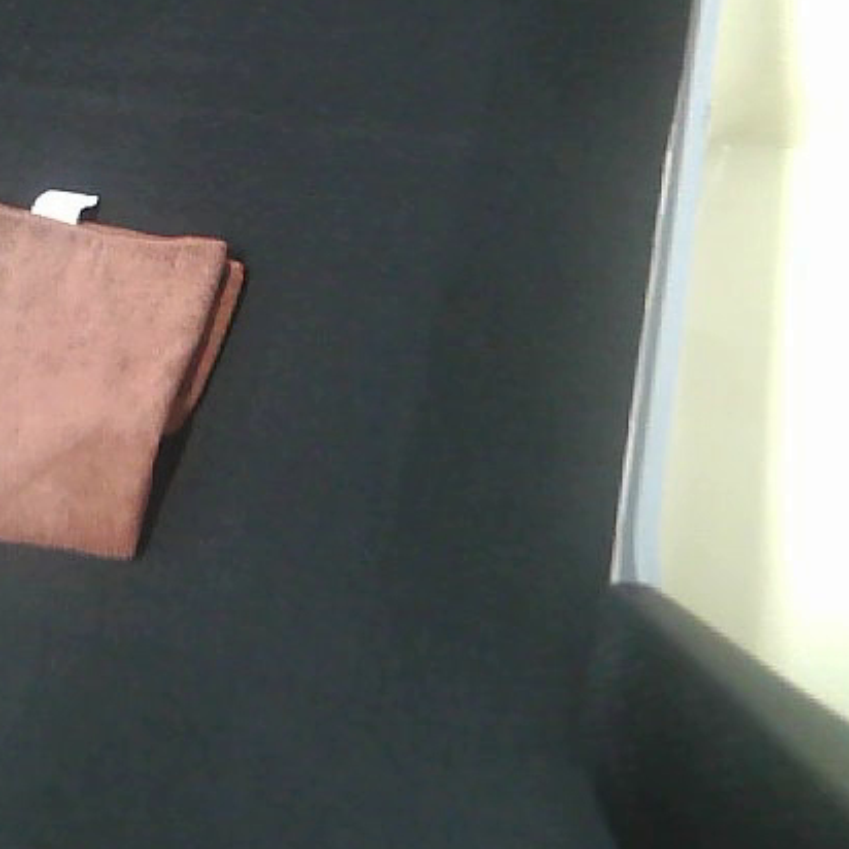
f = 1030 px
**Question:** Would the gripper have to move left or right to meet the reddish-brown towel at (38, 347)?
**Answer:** For the reddish-brown towel, it's left.

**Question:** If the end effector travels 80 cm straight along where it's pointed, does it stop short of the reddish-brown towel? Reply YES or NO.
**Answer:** NO

